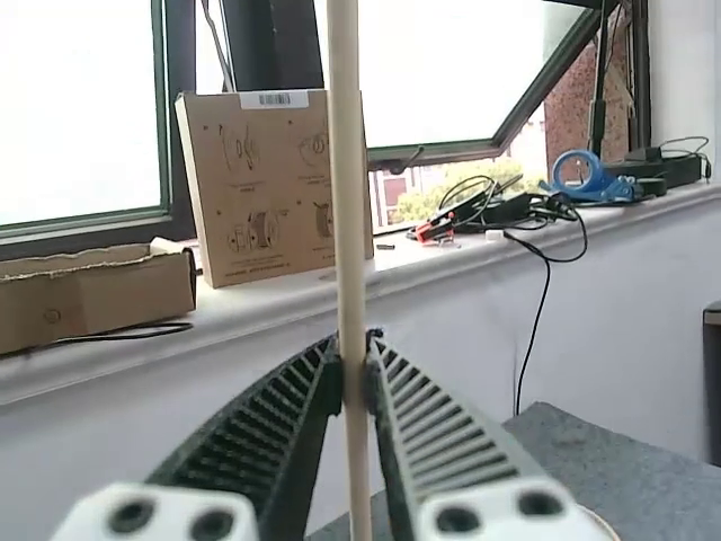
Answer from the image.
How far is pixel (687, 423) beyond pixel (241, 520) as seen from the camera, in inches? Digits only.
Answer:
37.7
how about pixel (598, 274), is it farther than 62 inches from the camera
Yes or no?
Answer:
no
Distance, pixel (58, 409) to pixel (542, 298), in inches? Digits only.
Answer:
23.4
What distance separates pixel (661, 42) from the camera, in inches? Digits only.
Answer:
43.2
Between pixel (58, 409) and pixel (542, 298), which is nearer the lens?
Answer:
pixel (58, 409)
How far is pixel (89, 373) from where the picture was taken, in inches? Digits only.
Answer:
15.6
